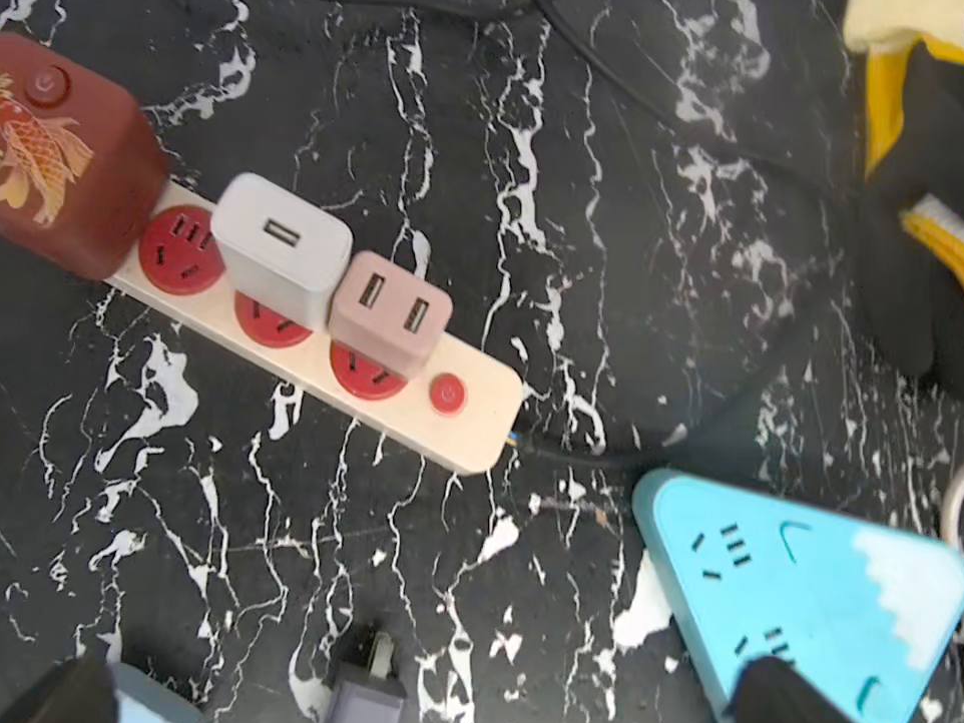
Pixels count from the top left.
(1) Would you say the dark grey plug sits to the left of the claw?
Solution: yes
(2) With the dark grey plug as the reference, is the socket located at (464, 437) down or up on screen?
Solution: up
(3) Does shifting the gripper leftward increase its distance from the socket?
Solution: yes
